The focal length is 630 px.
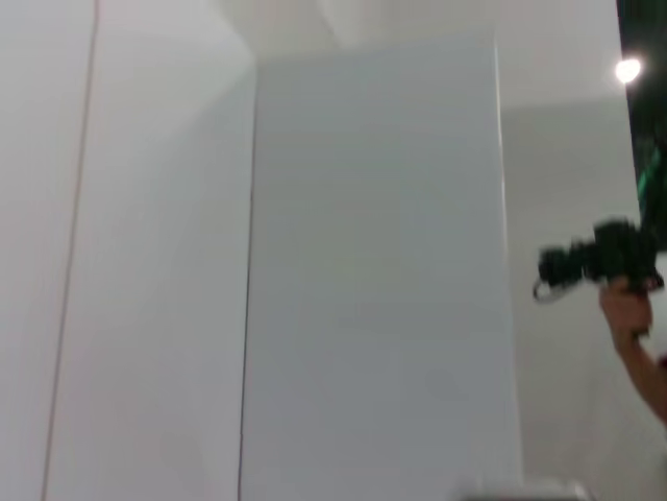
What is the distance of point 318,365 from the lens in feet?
3.037

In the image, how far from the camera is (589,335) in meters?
1.851

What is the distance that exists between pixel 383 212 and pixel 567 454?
1.150 meters

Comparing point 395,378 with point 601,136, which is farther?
point 601,136

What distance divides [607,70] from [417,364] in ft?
5.225

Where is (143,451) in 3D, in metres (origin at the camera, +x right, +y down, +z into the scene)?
(-0.199, 0.215, 0.696)

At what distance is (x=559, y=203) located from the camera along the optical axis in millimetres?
1978

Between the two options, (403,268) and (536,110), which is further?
(536,110)

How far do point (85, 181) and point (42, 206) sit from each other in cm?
6.9

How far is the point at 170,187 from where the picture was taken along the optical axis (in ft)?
2.598

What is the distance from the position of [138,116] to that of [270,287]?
0.340 metres

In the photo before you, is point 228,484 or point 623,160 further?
point 623,160

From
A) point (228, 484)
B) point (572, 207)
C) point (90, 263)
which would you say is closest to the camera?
point (90, 263)

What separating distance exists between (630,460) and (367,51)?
1.338 meters

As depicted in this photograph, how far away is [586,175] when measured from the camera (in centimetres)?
198.4

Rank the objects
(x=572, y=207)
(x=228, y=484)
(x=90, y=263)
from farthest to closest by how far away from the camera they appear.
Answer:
(x=572, y=207), (x=228, y=484), (x=90, y=263)

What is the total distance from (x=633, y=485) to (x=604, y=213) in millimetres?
775

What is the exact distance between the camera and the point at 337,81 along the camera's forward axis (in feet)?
3.414

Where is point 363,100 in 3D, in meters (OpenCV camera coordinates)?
(0.059, -0.245, 1.022)

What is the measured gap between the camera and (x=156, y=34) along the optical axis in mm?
791

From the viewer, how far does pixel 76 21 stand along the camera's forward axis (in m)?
0.645

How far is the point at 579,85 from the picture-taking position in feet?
6.813

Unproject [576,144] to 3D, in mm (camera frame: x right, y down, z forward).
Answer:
(789, -343, 2019)
